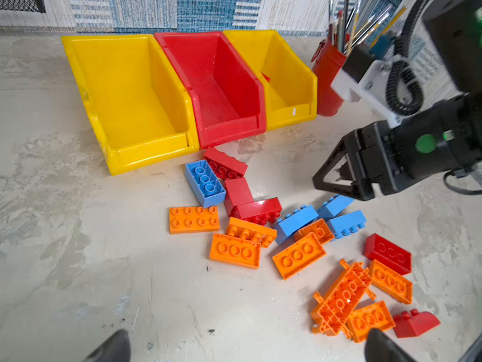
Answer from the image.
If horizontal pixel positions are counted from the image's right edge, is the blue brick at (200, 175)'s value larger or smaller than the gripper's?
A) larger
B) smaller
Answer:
A)
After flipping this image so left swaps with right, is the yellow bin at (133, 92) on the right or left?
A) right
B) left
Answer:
A)
